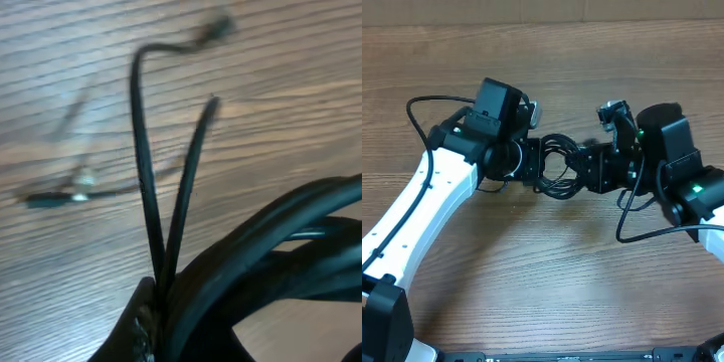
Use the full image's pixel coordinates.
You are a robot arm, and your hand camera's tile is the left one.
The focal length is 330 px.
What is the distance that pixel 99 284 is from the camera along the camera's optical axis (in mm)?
222

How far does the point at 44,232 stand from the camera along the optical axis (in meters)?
0.204

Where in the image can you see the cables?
(361,236)

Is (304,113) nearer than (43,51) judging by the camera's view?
No

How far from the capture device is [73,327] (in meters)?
0.218

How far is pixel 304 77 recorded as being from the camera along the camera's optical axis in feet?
0.900

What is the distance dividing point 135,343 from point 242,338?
9.93 inches

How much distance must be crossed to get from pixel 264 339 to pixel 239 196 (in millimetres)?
136

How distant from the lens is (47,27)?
19.1 cm

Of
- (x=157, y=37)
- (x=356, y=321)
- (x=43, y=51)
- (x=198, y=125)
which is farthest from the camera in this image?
(x=356, y=321)

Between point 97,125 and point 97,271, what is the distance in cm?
9.8

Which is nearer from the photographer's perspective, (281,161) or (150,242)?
(150,242)

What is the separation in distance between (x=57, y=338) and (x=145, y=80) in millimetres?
181

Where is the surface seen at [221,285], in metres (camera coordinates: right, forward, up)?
(0.010, 0.084, -0.027)

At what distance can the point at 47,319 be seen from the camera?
0.692 feet

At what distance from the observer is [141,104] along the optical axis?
220mm

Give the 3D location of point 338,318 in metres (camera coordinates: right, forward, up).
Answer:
(0.159, 0.328, -0.139)

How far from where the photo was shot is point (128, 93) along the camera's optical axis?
0.706 feet
